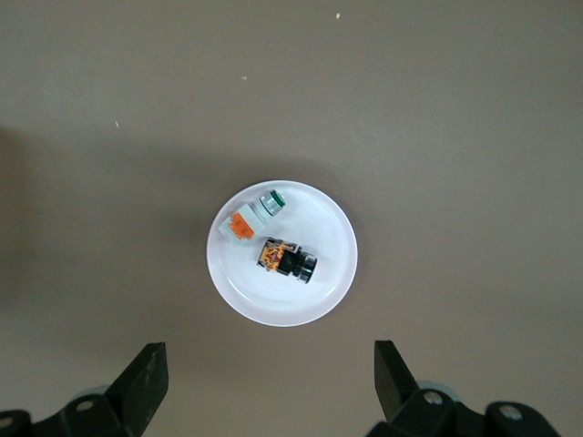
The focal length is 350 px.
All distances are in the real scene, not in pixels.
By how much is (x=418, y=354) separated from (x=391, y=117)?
306mm

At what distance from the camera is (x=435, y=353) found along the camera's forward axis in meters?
0.46

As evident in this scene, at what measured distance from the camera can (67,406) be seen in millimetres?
104

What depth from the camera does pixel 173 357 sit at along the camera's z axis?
47.9 centimetres

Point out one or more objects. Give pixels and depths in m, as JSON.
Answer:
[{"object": "orange switch", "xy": [240, 227], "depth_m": 0.416}]

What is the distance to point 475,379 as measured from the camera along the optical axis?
0.47 m

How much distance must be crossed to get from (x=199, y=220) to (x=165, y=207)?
0.05 m

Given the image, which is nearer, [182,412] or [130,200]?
[130,200]

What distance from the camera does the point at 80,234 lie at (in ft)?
1.50

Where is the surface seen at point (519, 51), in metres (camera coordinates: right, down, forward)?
(0.258, -0.193, 0.399)

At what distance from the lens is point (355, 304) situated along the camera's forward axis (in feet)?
1.50

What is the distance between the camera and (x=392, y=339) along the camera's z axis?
46.1cm

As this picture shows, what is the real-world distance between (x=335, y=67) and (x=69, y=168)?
354mm

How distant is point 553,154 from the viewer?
0.41 m

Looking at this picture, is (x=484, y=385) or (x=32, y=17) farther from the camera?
(x=484, y=385)

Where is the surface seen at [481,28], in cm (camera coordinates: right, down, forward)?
(21.4, -21.8, 39.7)

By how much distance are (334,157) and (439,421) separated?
0.36 m

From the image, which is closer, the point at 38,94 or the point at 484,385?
the point at 38,94
